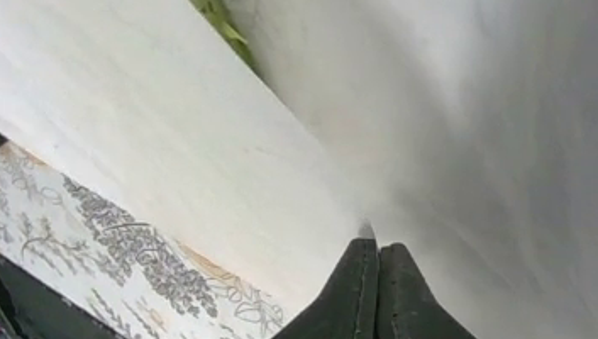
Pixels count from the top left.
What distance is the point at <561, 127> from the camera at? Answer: Approx. 11.6cm
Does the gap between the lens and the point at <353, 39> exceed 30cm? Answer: No
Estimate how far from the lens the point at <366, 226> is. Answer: Approx. 17.1cm
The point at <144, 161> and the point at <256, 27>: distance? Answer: Approx. 9.4cm
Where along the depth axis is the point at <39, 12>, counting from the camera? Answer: Approx. 23.9cm
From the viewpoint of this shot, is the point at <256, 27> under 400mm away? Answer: Yes
